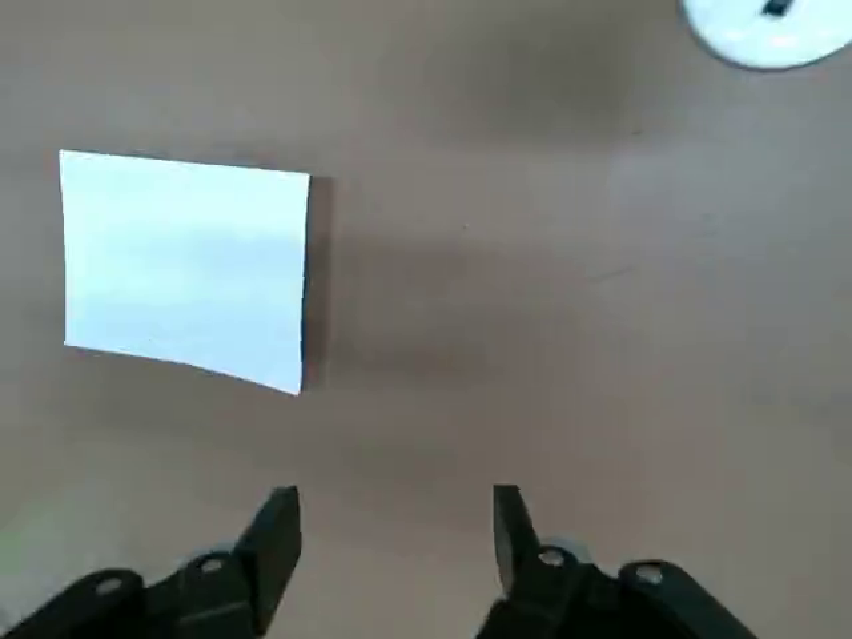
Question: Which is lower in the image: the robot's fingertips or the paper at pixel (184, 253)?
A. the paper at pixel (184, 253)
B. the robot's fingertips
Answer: B. the robot's fingertips

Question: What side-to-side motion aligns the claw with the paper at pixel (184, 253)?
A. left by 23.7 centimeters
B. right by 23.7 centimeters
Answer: A. left by 23.7 centimeters

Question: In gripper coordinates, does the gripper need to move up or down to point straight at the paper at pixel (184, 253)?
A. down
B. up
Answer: B. up

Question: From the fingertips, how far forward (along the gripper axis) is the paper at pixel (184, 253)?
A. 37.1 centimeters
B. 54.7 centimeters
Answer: A. 37.1 centimeters

